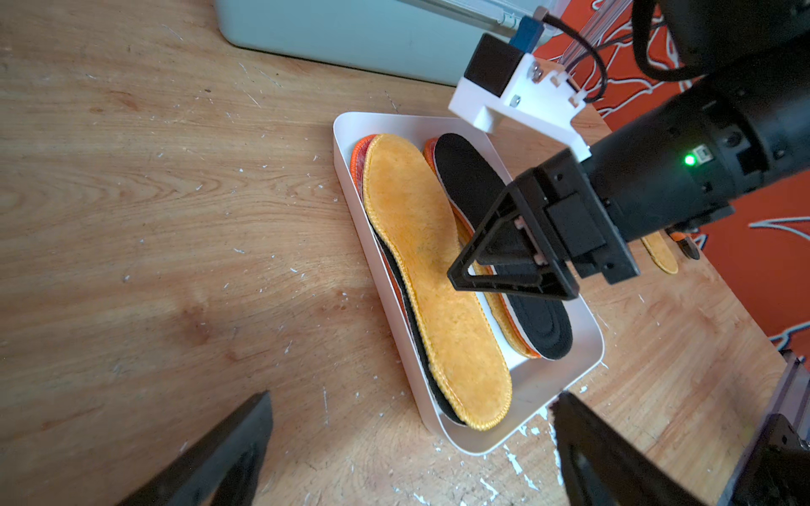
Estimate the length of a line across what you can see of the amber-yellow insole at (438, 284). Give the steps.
True span ≈ 23.2 cm
Edge pixels: (378, 135), (495, 424)
Span in the image = sqrt((495 - 378)^2 + (424 - 135)^2) = 312 px
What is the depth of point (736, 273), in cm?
54.8
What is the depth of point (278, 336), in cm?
18.9
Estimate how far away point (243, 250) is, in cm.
20.5
